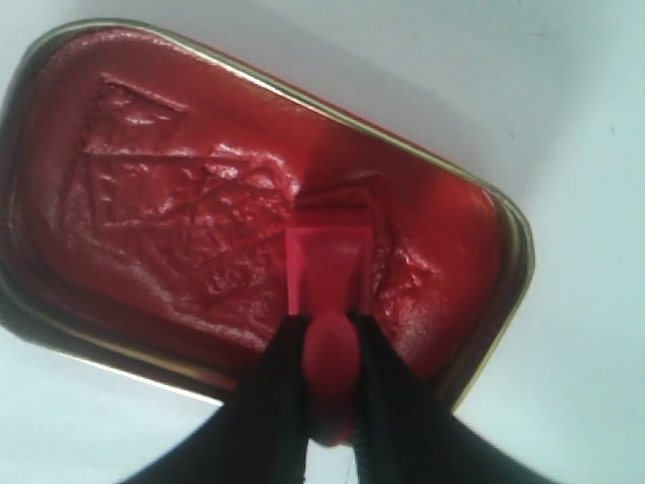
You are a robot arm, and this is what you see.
**The ink tin at (516, 233) is how far from the camera? Roughly is fine. Reply in plain English.**
About 6 inches from the camera.

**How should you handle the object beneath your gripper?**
Hold it by its outer rim and keep it level, avoiding the glossy red surface inside.

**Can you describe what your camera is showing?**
My gripper is over a rounded rectangular tin with a gold rim and a wrinkled, glossy red interior, sitting on a white surface.

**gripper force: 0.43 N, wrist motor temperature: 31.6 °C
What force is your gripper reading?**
My gripper force reading is 0.43 N.

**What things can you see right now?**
A gold-rimmed tin, a white surface, your gripper

